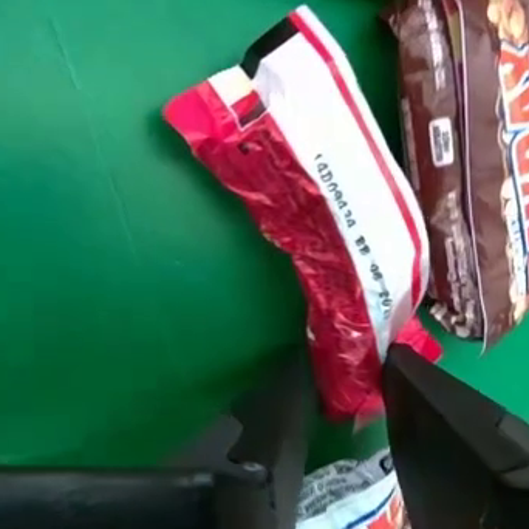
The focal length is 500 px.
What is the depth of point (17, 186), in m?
0.081
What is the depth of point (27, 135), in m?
0.081
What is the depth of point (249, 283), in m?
0.105
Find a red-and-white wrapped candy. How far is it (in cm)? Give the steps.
Location: (317, 240)
Endpoints: (241, 61), (393, 341)
Apparent size = √((393 − 241)² + (341 − 61)²) = 319 px
Actual size ≈ 5.9 cm
Depth = focal length × actual size ÷ apparent size = 500 × 5.9 ÷ 319 = 9.2 cm
